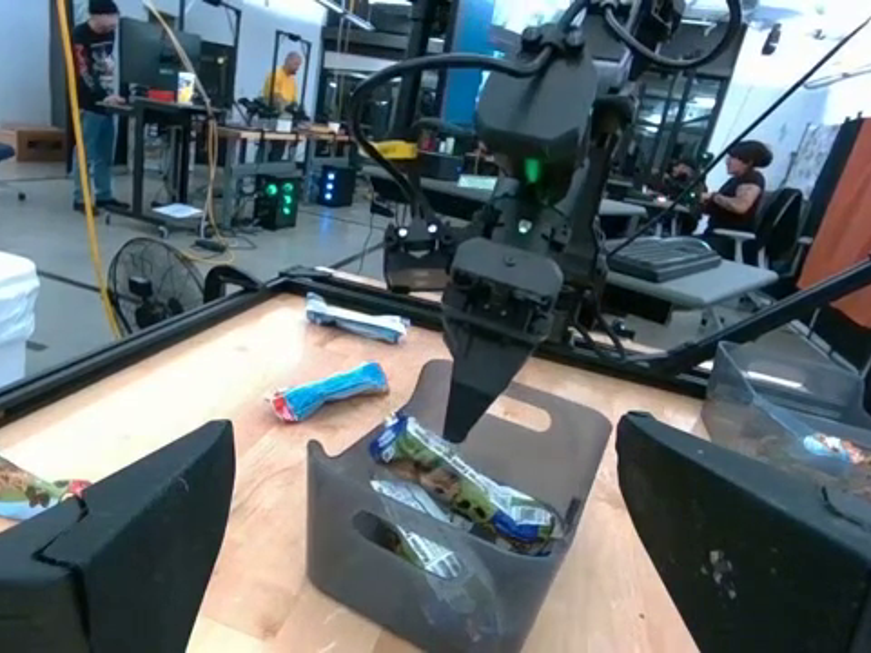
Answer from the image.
Q: fingertip offset to the grey tray at pixel (469,614) in gripper frame (inches)? Digits only. Use signs: + is right and down and forward. -> +1, +6, +5
